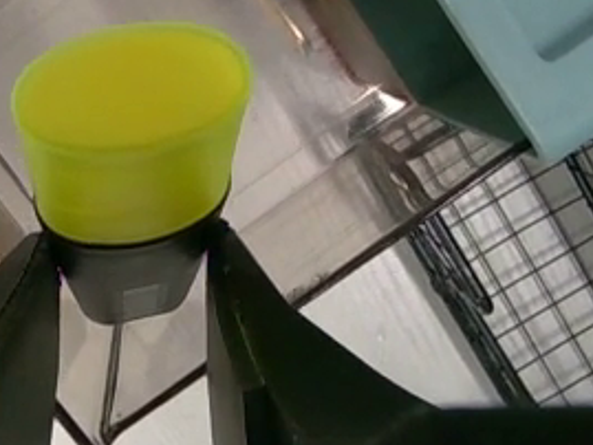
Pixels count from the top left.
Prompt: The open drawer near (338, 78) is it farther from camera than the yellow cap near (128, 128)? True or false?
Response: true

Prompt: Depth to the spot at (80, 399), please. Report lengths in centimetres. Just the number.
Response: 15.2

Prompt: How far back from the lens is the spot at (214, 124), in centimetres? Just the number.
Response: 12.2

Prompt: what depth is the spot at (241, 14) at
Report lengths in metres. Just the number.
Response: 0.274

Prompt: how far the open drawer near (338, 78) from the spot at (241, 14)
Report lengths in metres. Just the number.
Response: 0.038

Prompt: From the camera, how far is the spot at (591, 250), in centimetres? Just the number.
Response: 31.1

